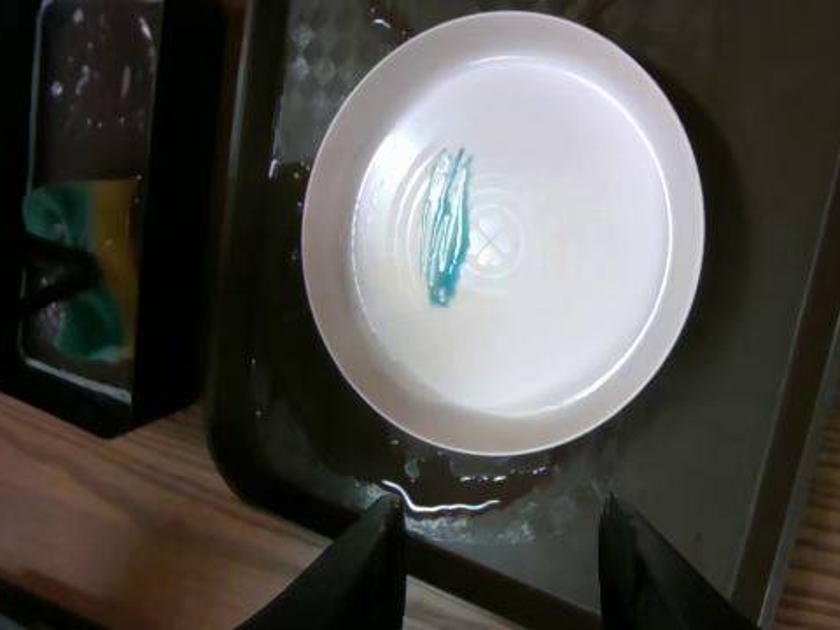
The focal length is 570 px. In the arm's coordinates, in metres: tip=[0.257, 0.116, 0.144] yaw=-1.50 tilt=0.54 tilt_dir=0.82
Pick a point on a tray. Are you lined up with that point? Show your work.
Tray: at (781, 76)
Where the gripper would land: (636, 390)
Error right in the picture ≈ 0.050 m
Error up in the picture ≈ 0.120 m
Picture right, in the arm's axes = (cos(yaw), sin(yaw)) = (cos(-1.50), sin(-1.50)) = (0.071, -0.997)
Picture up, in the arm's axes = (-sin(yaw), cos(yaw)) = (0.997, 0.071)
Move = error right × picture right + error up × picture up = 0.050 × (0.071, -0.997) + 0.120 × (0.997, 0.071) = (0.123, -0.041) m
Target = tip + move = (0.257, 0.116) + (0.123, -0.041) = (0.380, 0.075) m
Length of the move = √(0.123² + (-0.041)²) = 0.130 m
Lined up (within 0.02 m)? 0.130 ≥ 0.02, so no
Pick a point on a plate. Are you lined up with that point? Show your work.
Plate: at (504, 219)
Where the gripper would land: (636, 390)
Error right in the picture ≈ -0.061 m
Error up in the picture ≈ 0.071 m
Picture right, in the arm's axes = (cos(yaw), sin(yaw)) = (cos(-1.50), sin(-1.50)) = (0.071, -0.997)
Picture up, in the arm's axes = (-sin(yaw), cos(yaw)) = (0.997, 0.071)
Move = error right × picture right + error up × picture up = -0.061 × (0.071, -0.997) + 0.071 × (0.997, 0.071) = (0.066, 0.066) m
Target = tip + move = (0.257, 0.116) + (0.066, 0.066) = (0.323, 0.182) m
Length of the move = √(0.066² + 0.066²) = 0.093 m
Lined up (within 0.02 m)? 0.093 ≥ 0.02, so no
